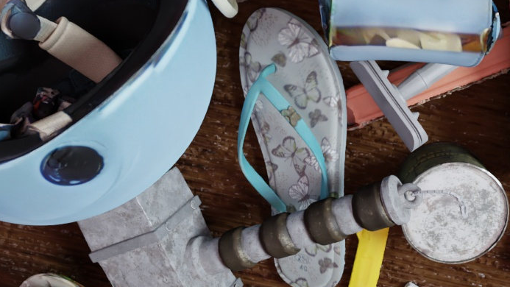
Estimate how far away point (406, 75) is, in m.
0.527
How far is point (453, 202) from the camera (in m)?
0.558
